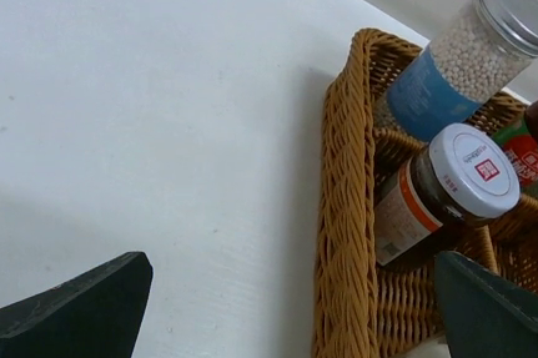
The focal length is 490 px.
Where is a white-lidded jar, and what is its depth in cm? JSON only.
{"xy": [502, 30], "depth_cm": 29.4}
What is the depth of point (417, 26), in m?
0.605
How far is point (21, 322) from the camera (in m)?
0.090
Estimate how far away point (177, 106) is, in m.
0.335
